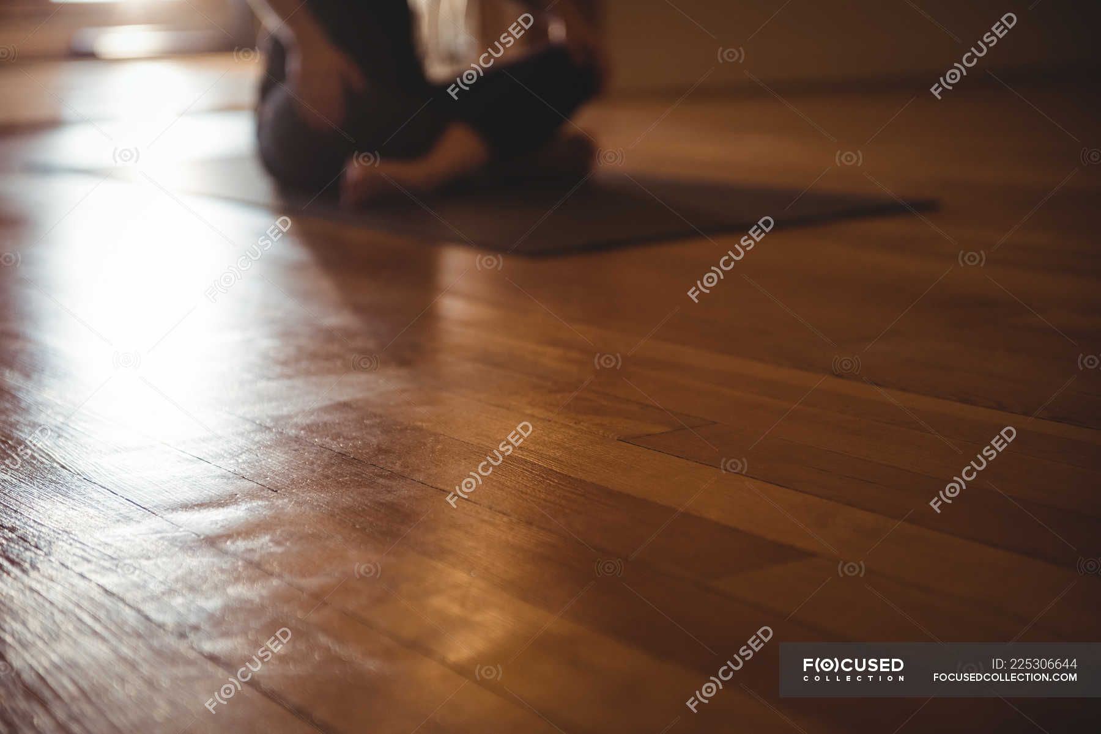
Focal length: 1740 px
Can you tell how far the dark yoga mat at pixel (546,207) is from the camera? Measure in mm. Estimated at 3009 mm.
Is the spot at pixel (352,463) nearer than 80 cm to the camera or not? No.
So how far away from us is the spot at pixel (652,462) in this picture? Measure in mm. Roughly 1870 mm.
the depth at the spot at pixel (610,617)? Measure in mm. It's about 1663 mm away.
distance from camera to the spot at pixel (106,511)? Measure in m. It's roughly 1.795 m from the lens.
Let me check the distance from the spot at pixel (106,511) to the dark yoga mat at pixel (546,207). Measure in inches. About 53.7 in, straight-line.
